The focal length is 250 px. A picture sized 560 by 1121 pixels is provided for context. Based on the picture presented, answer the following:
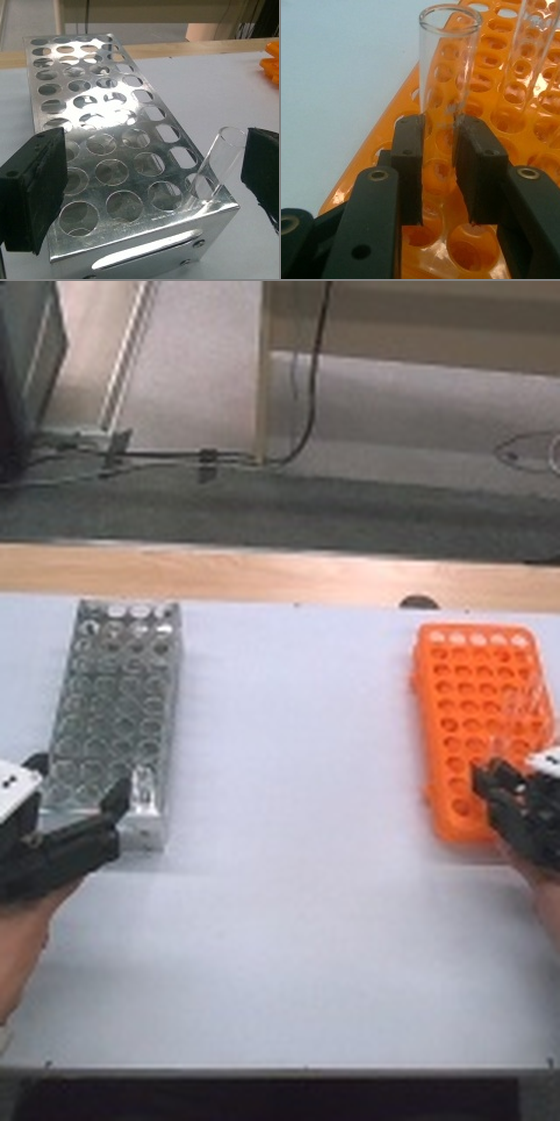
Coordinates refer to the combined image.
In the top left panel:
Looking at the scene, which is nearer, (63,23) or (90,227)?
(90,227)

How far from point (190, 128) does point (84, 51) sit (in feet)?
0.480

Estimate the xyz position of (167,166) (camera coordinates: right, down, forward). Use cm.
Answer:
(1.7, 1.7, 15.4)

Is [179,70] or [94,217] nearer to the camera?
[94,217]

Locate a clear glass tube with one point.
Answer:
[220,162]

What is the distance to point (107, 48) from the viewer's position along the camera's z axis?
0.267 metres

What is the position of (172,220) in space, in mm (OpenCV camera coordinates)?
(17, 41, 128)

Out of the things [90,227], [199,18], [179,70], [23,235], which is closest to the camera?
[23,235]

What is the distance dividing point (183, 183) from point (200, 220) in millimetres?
22

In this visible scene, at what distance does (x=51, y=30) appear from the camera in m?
2.165

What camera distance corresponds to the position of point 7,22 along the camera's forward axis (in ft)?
7.243

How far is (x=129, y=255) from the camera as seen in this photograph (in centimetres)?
13.5

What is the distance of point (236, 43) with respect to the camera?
1.873 ft

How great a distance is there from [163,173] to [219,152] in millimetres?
50

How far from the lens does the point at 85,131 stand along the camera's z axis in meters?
0.168

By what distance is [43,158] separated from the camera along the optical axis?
0.248 ft

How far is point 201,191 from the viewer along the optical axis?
0.139m

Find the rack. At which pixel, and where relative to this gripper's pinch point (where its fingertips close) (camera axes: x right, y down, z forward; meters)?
[103,127], offset (-0.030, -0.010, 0.062)

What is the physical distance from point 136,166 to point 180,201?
0.033 m
